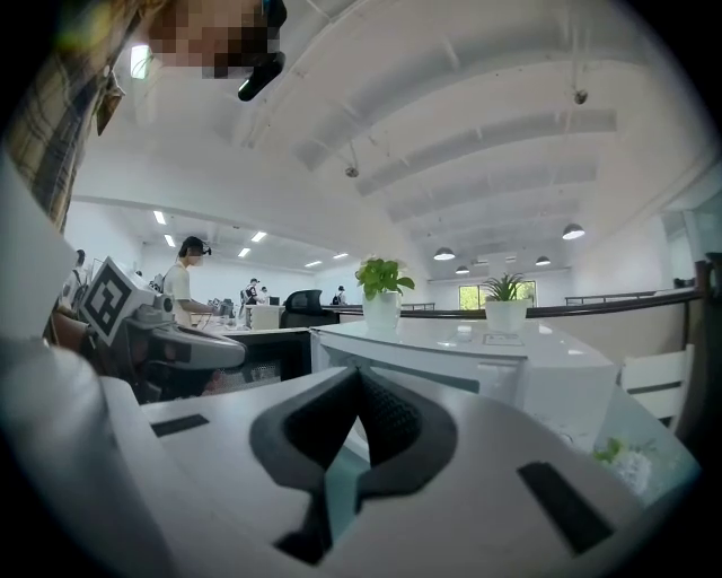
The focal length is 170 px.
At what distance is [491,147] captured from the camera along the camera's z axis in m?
2.001

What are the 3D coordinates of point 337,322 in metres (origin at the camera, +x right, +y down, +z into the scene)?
(-0.154, 0.240, 1.055)

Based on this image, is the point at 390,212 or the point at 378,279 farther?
the point at 390,212

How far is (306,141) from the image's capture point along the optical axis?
2167 millimetres

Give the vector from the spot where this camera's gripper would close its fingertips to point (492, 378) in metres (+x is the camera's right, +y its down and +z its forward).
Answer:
(0.137, 0.042, 0.026)

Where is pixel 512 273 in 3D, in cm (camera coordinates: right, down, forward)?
(478.7, -33.9, 435.3)

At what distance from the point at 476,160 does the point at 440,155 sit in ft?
2.305

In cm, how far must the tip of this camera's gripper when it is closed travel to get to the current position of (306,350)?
24.3

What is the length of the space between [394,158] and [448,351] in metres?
3.499

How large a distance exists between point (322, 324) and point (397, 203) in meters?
3.738

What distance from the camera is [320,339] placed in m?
0.322

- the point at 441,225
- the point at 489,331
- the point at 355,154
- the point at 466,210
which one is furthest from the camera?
the point at 441,225

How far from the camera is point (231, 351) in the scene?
0.146 m

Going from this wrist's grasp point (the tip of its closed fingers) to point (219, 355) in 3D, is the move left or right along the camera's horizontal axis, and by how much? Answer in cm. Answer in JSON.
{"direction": "left", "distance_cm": 13.7}

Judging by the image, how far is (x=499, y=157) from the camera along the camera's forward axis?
2112mm

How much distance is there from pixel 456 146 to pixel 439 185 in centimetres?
95.4

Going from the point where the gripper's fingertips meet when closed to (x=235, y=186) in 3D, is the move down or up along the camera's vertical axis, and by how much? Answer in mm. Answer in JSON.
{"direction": "up", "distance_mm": 1510}

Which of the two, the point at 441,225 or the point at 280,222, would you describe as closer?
the point at 280,222

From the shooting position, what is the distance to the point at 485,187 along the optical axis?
9.208ft

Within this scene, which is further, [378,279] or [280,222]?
[280,222]

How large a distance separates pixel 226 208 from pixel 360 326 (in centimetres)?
280.0

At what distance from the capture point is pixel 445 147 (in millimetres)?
2279

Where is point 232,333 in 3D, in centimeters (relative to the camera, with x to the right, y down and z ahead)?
(-21.9, 8.3, 24.1)

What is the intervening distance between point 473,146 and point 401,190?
1720 mm

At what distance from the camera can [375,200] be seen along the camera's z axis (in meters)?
3.861

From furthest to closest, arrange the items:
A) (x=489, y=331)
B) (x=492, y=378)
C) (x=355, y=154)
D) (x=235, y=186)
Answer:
(x=355, y=154)
(x=235, y=186)
(x=489, y=331)
(x=492, y=378)

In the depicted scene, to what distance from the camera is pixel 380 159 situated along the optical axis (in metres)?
2.703
